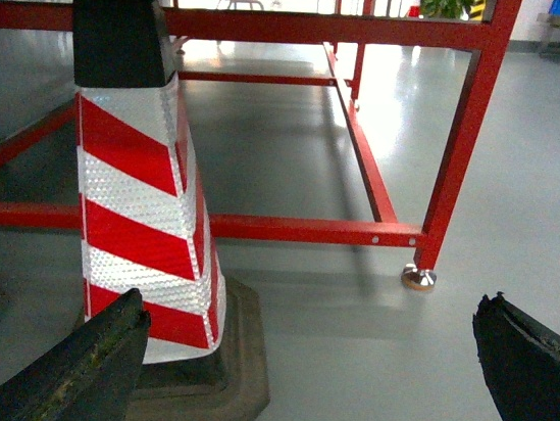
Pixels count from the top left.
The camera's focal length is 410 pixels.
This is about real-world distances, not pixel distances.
Going straight from the spot at column 83, row 79 to the spot at column 105, row 367 covers 45.9 cm.
Weighing the spot at column 147, row 96 against the spot at column 181, row 259 for camera distance, the nearer is the spot at column 147, row 96.
The range from the camera to the spot at column 379, row 322 is 85.6 cm.
From the viewpoint of this photo, the spot at column 83, row 79 is 45.6 cm away.
In this image, the depth of the spot at column 395, row 287 is roughly 94.6 cm.
The spot at column 194, row 312 has a depth from the camera of 59.9 cm.
The distance from the camera to the spot at column 105, row 367 is 7.8 cm.
